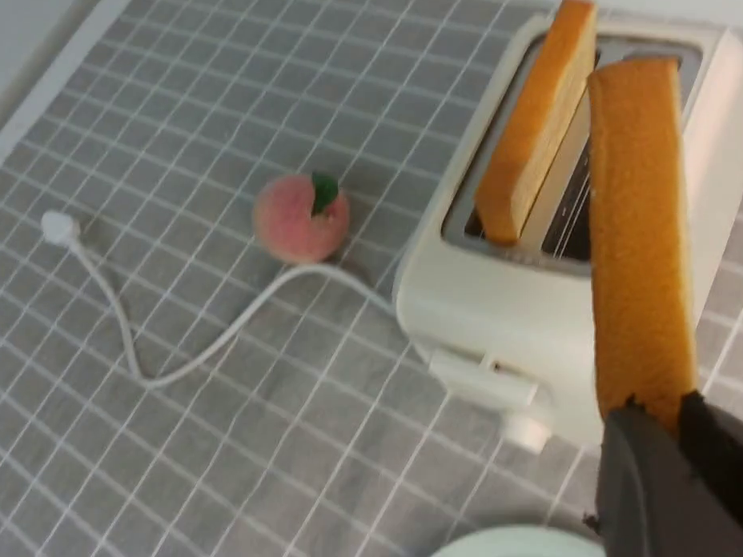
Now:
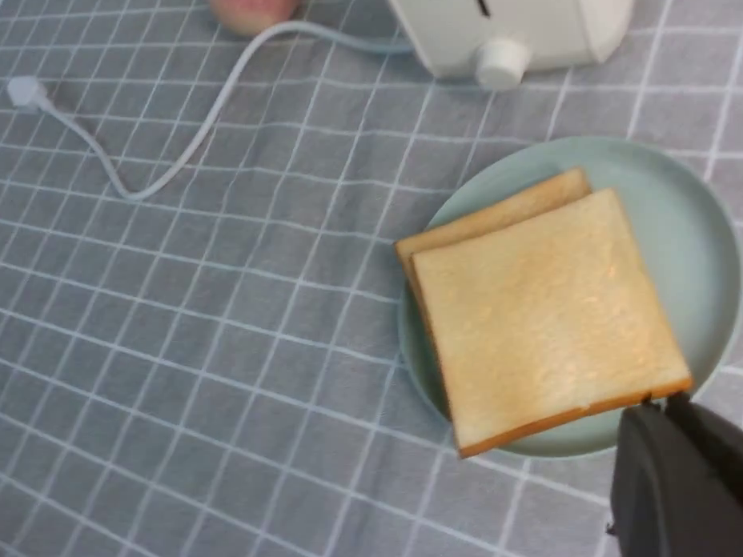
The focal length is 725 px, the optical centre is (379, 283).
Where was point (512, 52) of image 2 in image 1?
[535, 434]
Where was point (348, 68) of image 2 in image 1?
[377, 328]
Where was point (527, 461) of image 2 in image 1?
out of view
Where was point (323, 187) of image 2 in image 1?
[330, 451]
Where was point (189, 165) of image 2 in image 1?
[205, 366]
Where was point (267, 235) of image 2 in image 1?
[267, 482]
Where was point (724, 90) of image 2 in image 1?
hidden
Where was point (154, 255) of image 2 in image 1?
[154, 454]
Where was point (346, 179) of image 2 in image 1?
[354, 450]
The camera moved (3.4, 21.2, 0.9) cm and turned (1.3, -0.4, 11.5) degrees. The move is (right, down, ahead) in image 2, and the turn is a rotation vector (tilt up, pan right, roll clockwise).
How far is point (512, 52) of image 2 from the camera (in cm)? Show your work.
Match in image 1: (535, 434)
Lens distortion: small
With the camera's turn undone = (535, 434) rotated by (-1.3, 0.4, -11.5) degrees = (570, 416)
Parallax in y = 416 − 52 = 364 px
Pixels from centre = 416 − 283 = 133 px
Depth = (focal length × move down − pixels from centre × move ahead) ÷ parallax = (725 × 21.2 − 133 × 0.9) ÷ 364 = (15370 − 119.7) ÷ 364 = 15250.3 ÷ 364 = 41.9 cm
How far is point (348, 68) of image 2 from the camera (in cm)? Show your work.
Match in image 1: (377, 328)
Lens distortion: small
With the camera's turn undone = (377, 328) rotated by (-1.3, 0.4, -11.5) degrees = (393, 343)
Parallax in y = 343 − 68 = 275 px
Pixels from centre = 343 − 283 = 60 px
Depth = (focal length × move down − pixels from centre × move ahead) ÷ parallax = (725 × 21.2 − 60 × 0.9) ÷ 275 = (15370 − 54) ÷ 275 = 15316 ÷ 275 = 55.7 cm
